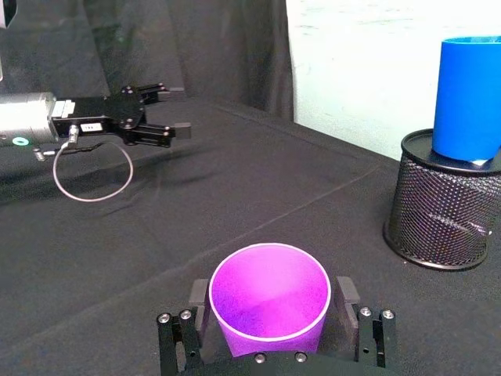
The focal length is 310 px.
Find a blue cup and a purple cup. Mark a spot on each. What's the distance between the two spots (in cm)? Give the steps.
Blue cup: pixel (466, 131), depth ≈ 22.0 cm
Purple cup: pixel (270, 289), depth ≈ 17.4 cm
Difference in the image plane ≈ 17.5 cm
Depth difference = 22.0 - 17.4 = 4.6 cm
Distance = √(difference in the image plane² + depth difference²) = √(17.5² + 4.6²) = 18.1 cm
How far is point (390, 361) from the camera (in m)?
0.119
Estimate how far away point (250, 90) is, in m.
0.936
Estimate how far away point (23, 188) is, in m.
0.451
